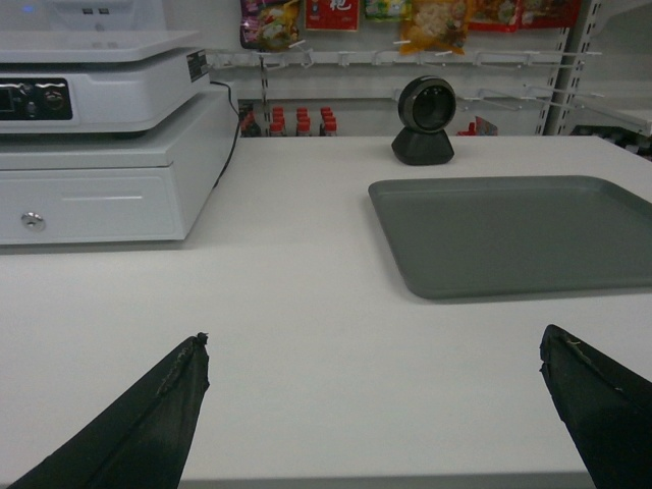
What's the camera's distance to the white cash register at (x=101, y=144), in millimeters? That's 419 mm.
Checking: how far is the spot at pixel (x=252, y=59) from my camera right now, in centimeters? Maybe 122.1 cm.
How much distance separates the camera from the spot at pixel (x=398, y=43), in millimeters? It's about 1213 mm away.
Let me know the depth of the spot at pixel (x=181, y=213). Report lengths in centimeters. 44.4 cm.
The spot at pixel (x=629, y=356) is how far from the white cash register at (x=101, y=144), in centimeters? Approximately 51.5 cm.
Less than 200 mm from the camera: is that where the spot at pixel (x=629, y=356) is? no
